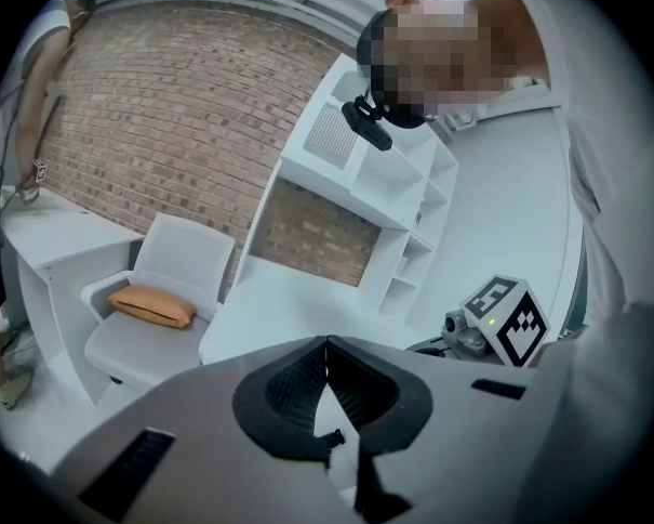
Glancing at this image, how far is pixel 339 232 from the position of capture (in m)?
0.98

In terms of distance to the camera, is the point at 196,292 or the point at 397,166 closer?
the point at 196,292

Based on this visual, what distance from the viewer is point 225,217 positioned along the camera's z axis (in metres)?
0.73

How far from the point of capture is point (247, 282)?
62.9 cm

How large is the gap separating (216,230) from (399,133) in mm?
1198

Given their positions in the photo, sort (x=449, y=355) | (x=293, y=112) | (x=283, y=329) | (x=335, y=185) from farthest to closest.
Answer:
(x=293, y=112), (x=335, y=185), (x=283, y=329), (x=449, y=355)

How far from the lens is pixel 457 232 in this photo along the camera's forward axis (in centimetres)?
100.1

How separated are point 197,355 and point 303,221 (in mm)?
807

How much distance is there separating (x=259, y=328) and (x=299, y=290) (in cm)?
38.6

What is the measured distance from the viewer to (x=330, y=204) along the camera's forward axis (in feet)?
2.99

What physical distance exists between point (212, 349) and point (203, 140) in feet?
3.04

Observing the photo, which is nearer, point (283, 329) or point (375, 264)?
point (283, 329)

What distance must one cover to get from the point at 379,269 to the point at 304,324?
568 mm

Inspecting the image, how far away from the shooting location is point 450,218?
1078 millimetres

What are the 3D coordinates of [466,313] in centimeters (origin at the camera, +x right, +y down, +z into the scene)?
(15.3, 5.7, 14.4)

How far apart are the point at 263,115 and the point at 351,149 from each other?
0.55 meters

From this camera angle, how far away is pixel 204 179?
64.1 centimetres

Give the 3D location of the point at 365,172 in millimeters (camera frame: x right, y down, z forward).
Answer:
(224, -511, 854)

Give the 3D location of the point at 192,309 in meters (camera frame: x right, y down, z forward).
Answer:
(-0.619, 0.221, 0.618)

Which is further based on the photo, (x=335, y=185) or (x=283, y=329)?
(x=335, y=185)

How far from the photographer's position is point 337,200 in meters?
0.81

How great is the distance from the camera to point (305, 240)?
3.001 feet

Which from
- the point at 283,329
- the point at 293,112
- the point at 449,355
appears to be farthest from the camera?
the point at 293,112
